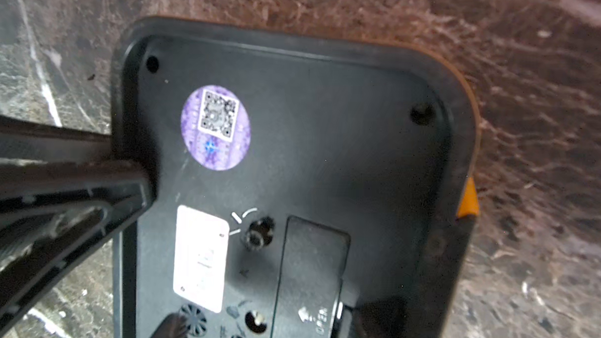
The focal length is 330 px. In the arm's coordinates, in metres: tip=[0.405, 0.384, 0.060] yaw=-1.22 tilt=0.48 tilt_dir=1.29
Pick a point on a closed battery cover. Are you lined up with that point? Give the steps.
Closed battery cover: pixel (307, 297)
Going straight down, the gripper lands at: (275, 311)
Gap right in the image: about 0.010 m
Gap up in the image: about 0.007 m
Image right, in the arm's axes = (cos(yaw), sin(yaw)) = (cos(-1.22), sin(-1.22)) = (0.344, -0.939)
Image up, in the arm's axes = (-sin(yaw), cos(yaw)) = (0.939, 0.344)
Move = gap right * image right + gap up * image up = 0.010 * (0.344, -0.939) + 0.007 * (0.939, 0.344) = (0.010, -0.007) m
Goal = tip + move = (0.405, 0.384) + (0.010, -0.007) = (0.415, 0.377) m
Distance to move = sqrt(0.010^2 + (-0.007)^2) = 0.012 m
Lined up (within 0.02 m)? 0.012 < 0.02, so yes
